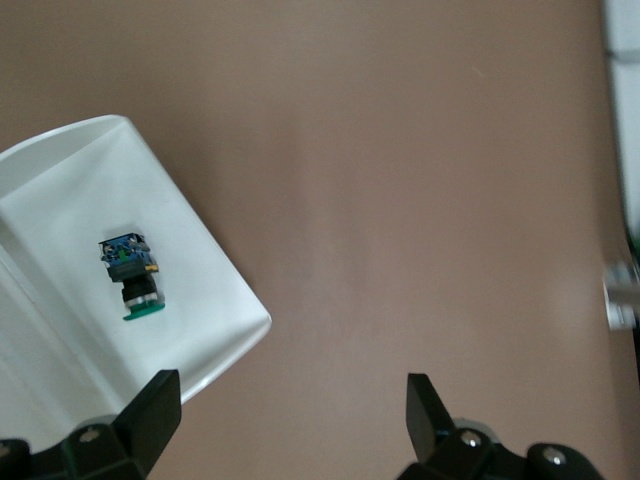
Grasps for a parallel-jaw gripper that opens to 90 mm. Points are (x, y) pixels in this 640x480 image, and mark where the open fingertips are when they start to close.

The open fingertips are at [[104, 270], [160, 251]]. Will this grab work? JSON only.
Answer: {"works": true}

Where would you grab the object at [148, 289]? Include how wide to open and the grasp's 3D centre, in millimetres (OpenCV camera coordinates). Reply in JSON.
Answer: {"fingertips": [[110, 283], [169, 266]], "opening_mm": 58, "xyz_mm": [-180, 33, 380]}

